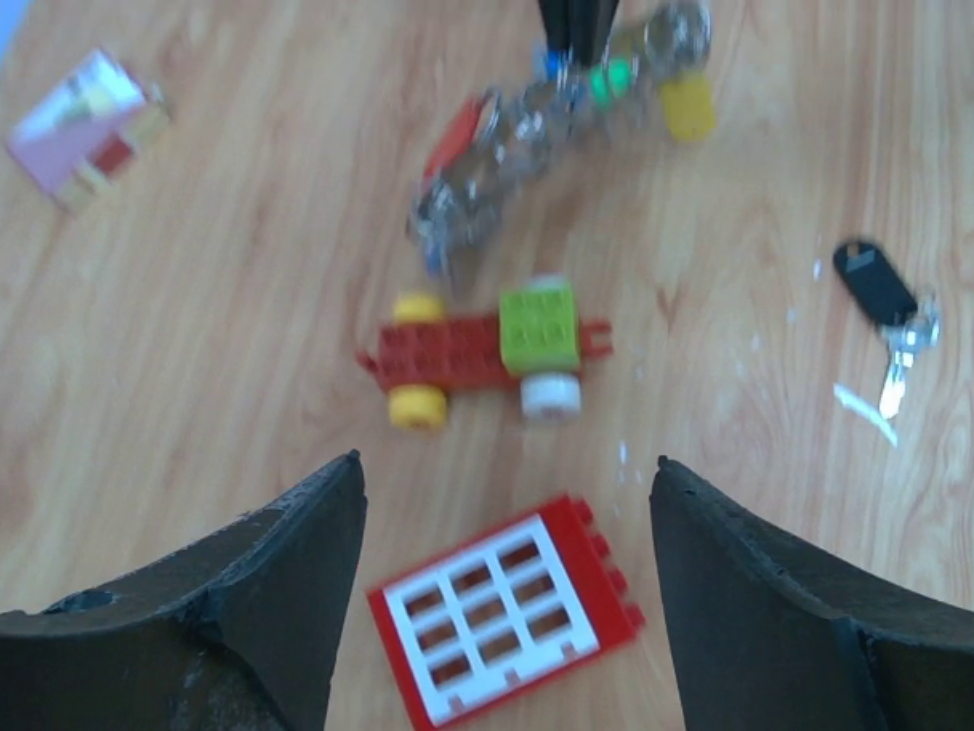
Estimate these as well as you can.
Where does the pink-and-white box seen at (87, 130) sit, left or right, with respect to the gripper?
The answer is left.
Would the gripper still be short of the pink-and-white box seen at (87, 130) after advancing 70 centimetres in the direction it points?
No.
